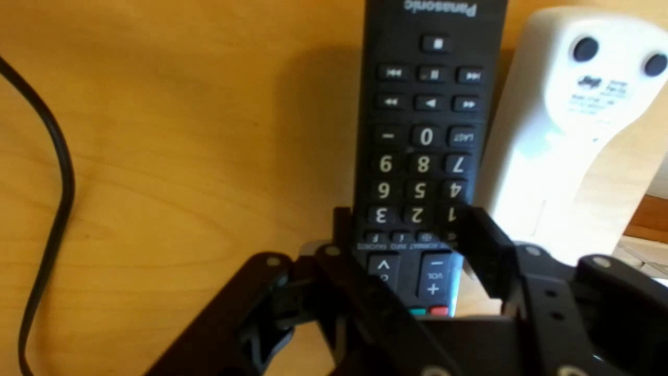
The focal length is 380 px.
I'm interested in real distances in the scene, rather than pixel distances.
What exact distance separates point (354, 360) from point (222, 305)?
36 millimetres

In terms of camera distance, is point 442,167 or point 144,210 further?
point 144,210

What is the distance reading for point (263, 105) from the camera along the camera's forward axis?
175 millimetres

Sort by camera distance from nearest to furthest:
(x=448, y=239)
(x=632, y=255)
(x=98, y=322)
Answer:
(x=448, y=239) < (x=98, y=322) < (x=632, y=255)

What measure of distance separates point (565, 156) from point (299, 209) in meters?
0.125

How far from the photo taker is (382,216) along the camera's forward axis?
0.488 feet

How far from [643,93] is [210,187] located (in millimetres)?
191

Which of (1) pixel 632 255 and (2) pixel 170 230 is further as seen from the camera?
(1) pixel 632 255

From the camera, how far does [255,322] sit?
9.5 centimetres

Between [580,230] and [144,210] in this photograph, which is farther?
[580,230]

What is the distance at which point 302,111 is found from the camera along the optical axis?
7.03 inches

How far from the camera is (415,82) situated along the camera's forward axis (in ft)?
0.447

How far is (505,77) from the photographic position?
18.5 centimetres

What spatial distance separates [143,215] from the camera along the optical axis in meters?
0.187

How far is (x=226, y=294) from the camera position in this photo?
101 mm

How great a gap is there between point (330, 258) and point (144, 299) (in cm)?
13.6

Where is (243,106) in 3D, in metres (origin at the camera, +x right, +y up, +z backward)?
(-0.042, 0.038, -0.174)

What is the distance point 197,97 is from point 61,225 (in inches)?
3.53

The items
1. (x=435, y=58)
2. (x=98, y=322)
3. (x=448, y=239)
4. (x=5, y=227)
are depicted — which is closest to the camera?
(x=435, y=58)

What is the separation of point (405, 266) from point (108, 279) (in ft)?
0.497

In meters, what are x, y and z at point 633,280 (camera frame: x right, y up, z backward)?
(0.083, -0.025, -0.108)

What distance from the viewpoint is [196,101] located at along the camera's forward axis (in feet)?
0.559

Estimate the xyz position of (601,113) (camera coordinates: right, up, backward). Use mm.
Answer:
(107, 31, -155)
